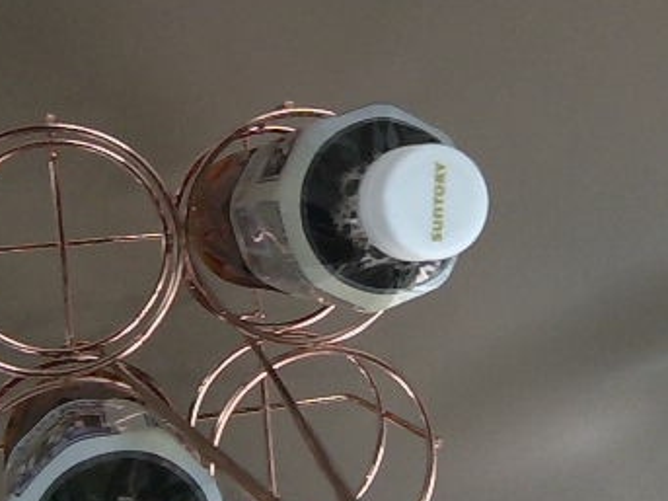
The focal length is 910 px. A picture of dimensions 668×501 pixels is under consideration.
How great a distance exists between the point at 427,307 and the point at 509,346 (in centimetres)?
5.9

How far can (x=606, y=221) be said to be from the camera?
0.533m

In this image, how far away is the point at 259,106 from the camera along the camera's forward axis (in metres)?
0.475

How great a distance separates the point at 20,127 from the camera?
0.452 meters

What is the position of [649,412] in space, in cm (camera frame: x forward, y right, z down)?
(57.3, 19.8, 10.1)

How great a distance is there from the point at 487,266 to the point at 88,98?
0.240 metres

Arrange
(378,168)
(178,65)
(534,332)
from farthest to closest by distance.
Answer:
(534,332)
(178,65)
(378,168)

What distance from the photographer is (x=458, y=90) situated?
0.495 metres

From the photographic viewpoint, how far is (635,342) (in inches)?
21.96

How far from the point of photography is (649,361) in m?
0.564

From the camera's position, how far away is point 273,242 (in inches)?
11.85

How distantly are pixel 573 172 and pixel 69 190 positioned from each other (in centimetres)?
28.0

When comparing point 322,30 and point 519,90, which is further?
point 519,90

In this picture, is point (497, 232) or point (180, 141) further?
point (497, 232)

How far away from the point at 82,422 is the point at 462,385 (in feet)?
0.931

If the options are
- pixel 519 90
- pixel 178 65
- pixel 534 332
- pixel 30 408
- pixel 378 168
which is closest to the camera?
pixel 378 168

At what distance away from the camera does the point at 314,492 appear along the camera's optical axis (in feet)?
1.750

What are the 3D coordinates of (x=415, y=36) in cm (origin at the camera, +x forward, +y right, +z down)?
(48.3, 4.3, -11.4)

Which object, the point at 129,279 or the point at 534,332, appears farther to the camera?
the point at 534,332

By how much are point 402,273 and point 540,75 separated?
0.894ft

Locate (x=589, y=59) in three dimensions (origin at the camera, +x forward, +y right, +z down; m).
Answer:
(0.506, 0.142, -0.106)

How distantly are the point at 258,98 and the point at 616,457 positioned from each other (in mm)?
320

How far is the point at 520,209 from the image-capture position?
1.708 ft
